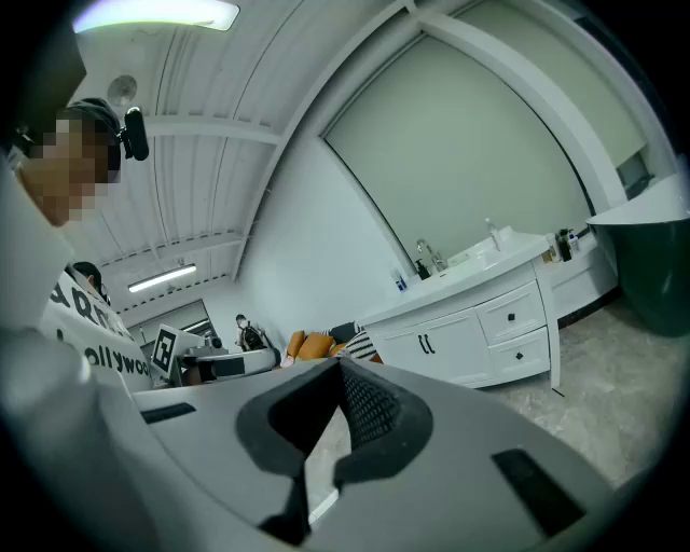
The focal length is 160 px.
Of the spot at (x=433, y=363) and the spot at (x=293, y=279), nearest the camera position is the spot at (x=433, y=363).
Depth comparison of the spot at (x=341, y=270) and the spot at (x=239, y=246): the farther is the spot at (x=239, y=246).
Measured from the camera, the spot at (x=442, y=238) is 3.7 feet away.
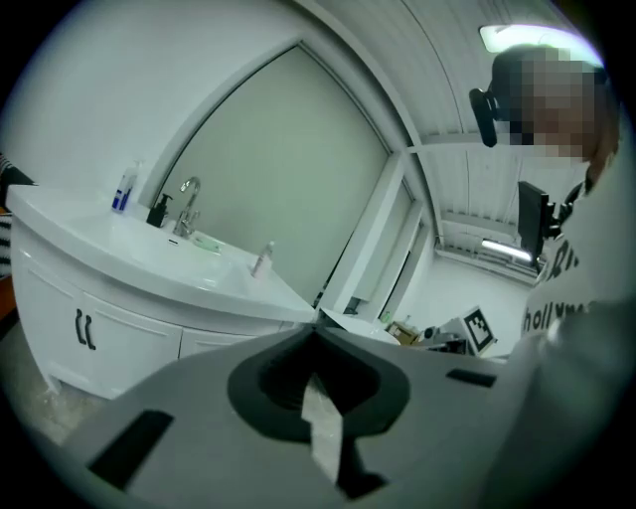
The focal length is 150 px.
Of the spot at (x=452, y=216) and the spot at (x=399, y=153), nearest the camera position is the spot at (x=399, y=153).
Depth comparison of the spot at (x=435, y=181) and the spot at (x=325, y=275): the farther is the spot at (x=435, y=181).
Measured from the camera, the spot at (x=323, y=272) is 4.9 feet away.
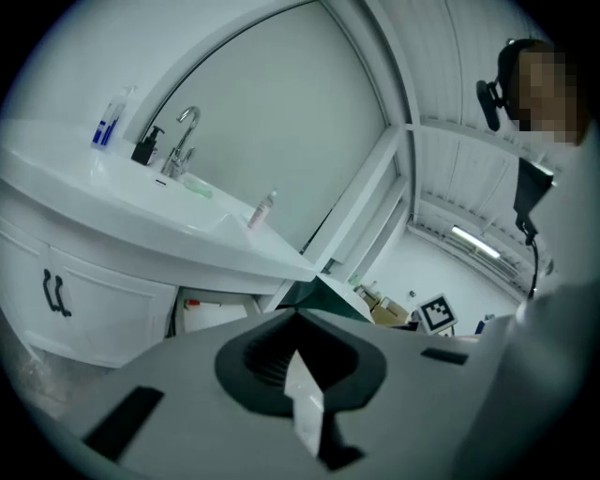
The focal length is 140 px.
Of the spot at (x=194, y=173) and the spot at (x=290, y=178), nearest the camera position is the spot at (x=194, y=173).
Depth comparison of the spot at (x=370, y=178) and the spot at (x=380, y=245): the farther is the spot at (x=380, y=245).
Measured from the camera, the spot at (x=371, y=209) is 6.4 feet away.
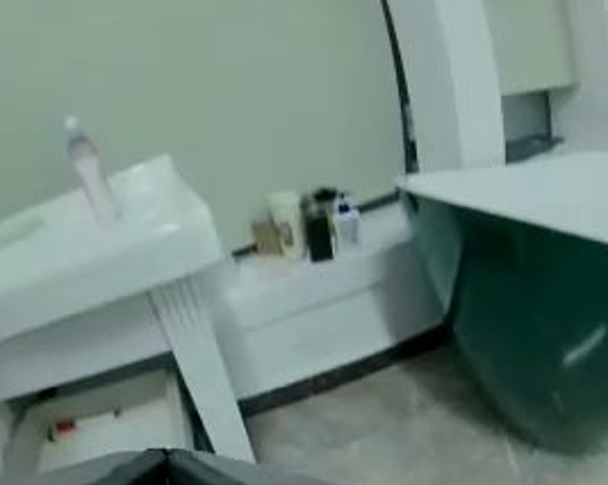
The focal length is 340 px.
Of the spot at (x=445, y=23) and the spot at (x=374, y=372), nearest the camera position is the spot at (x=445, y=23).
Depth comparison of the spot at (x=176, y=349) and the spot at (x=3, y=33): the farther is the spot at (x=3, y=33).
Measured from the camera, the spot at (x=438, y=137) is 3.6 feet away.
